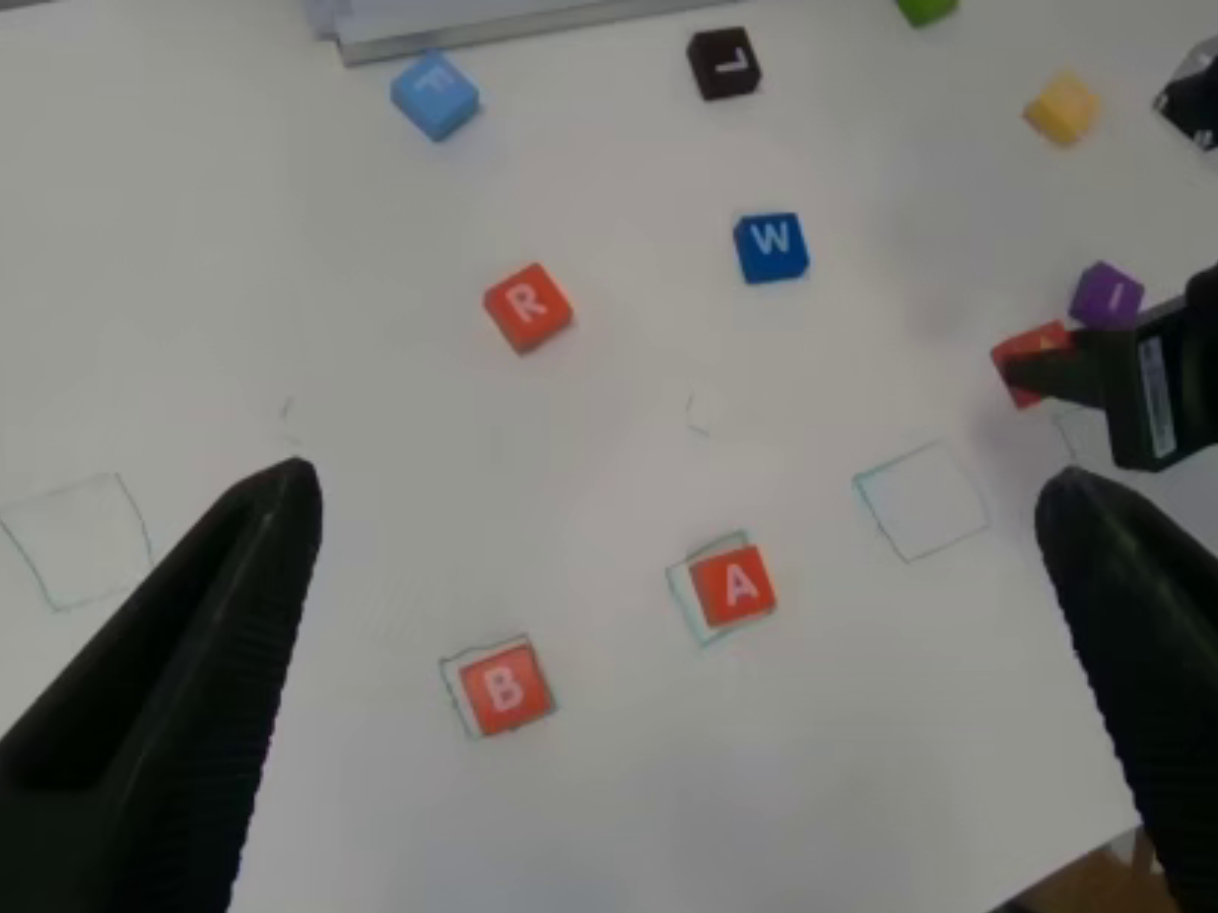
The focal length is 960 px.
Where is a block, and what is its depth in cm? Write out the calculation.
Position in the image: (433, 93)
Opposite edges: (407, 67), (462, 122)
Size in the image = sqrt((462 - 407)^2 + (122 - 67)^2) = 78 px
Actual size: about 3.6 cm
Depth = focal length * actual size / size in the image = 960 * 3.6 / 78 = 44.3 cm
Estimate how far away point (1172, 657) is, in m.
0.102
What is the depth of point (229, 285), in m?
0.426
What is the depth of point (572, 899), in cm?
40.0
